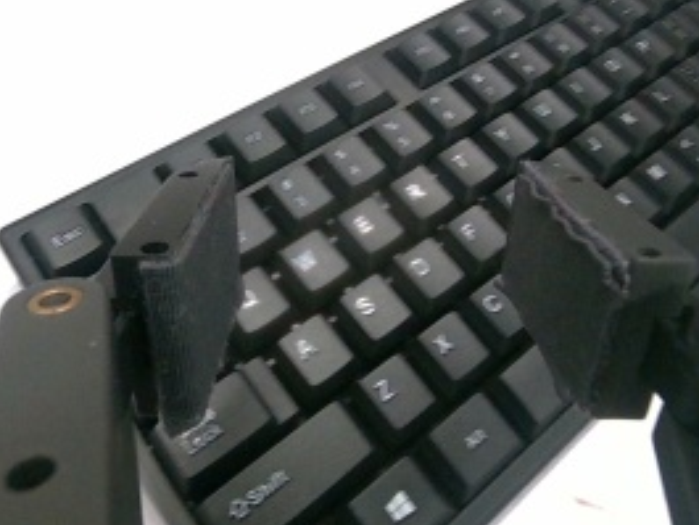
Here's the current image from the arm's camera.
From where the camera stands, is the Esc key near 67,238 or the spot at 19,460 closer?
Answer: The spot at 19,460.
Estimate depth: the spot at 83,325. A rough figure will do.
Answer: 3 inches.
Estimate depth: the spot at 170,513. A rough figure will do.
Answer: 5 inches.
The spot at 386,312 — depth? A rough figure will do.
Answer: 6 inches.
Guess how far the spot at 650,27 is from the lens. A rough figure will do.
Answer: 8 inches.
